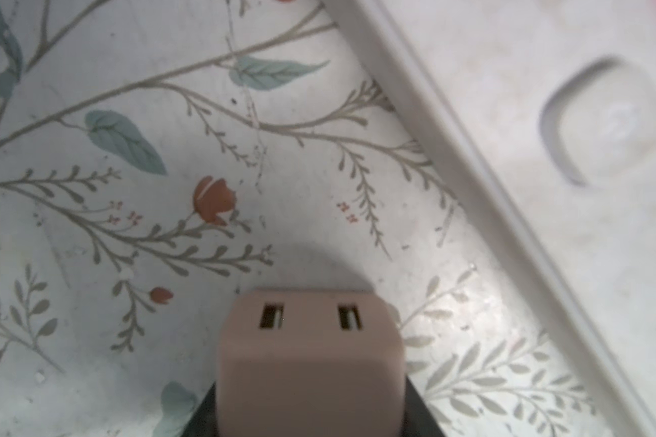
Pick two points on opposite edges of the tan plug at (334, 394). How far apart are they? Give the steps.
Actual span ≈ 3.9 cm
Edge pixels: (216, 393), (404, 395)
Span in the image = √((404 - 216)² + (395 - 393)²) = 188 px
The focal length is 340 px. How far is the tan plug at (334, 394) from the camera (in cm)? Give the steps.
Depth = focal length · actual span / span in the image = 340 · 3.9 / 188 = 7.1 cm
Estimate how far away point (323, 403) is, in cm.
6.9
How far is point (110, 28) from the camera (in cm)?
8.2
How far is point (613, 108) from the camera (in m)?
0.05
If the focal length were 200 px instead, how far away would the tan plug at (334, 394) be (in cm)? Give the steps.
Depth = focal length · actual span / span in the image = 200 · 3.9 / 188 = 4.1 cm
